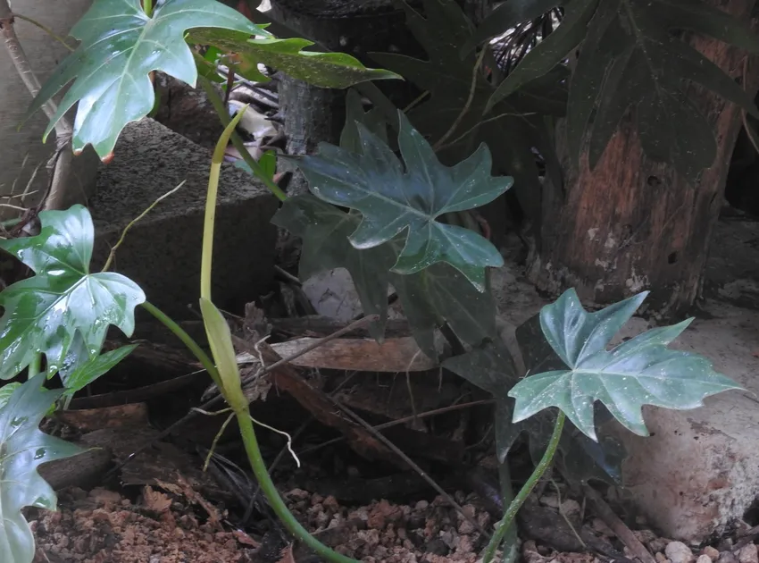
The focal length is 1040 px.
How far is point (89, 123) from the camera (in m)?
1.027
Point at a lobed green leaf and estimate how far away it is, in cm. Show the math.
Pixel: (613, 368)
Edges: (516, 384), (739, 386)
Span in the image = √((739 − 516)² + (386 − 384)²) = 223 px
Actual span ≈ 23.0 cm
Distance = focal length × actual span / span in the image = 1040 × 23.0 / 223 = 107.3 cm
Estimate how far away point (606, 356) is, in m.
1.094
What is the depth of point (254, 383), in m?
1.380
